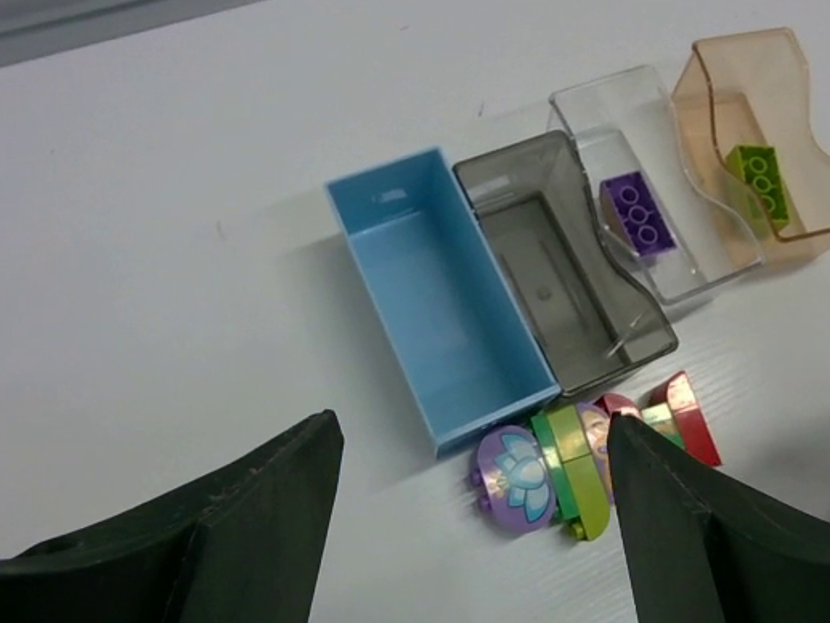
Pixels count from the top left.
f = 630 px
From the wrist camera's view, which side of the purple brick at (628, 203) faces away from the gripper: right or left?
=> Right.
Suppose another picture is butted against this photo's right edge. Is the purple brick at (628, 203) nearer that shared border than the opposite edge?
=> Yes.
